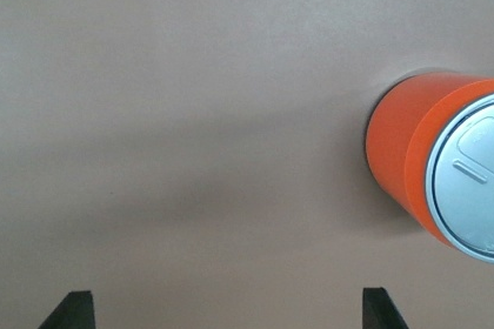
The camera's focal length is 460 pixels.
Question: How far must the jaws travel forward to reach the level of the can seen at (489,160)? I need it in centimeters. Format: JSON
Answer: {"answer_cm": 24.9}

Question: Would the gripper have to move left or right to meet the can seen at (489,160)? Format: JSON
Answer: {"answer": "right"}

